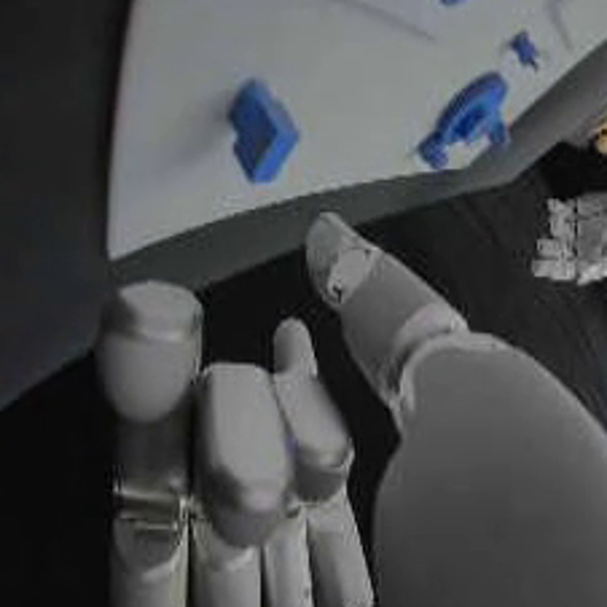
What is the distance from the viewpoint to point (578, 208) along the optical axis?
0.387 metres

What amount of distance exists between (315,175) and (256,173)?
0.322ft

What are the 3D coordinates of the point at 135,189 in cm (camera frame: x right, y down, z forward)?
(-6.3, -3.6, 13.2)

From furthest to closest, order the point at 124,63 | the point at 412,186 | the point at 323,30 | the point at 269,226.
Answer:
the point at 412,186 → the point at 269,226 → the point at 323,30 → the point at 124,63

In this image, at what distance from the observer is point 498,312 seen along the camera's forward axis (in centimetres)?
128.8

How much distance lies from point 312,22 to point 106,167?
0.081 meters

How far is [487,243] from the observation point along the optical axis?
1447mm

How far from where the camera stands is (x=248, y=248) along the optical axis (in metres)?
0.259

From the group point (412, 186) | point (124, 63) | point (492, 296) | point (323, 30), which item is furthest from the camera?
point (492, 296)

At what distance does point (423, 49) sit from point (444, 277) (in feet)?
3.485

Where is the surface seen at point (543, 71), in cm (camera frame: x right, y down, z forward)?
(20.7, -18.6, 27.1)

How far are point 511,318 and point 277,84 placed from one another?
149.7cm

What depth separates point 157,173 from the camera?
0.440 feet

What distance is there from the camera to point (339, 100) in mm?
171

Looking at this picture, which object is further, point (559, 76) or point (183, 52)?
point (559, 76)

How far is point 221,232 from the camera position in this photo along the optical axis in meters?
0.220

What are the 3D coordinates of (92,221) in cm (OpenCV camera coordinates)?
(-8.4, -2.9, 13.6)

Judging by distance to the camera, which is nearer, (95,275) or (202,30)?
(202,30)

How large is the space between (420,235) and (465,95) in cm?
97.5

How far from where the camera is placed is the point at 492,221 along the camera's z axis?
5.151 ft

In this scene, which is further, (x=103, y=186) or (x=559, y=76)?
(x=559, y=76)

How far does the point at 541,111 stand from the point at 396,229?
673mm

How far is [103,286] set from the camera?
0.562 ft
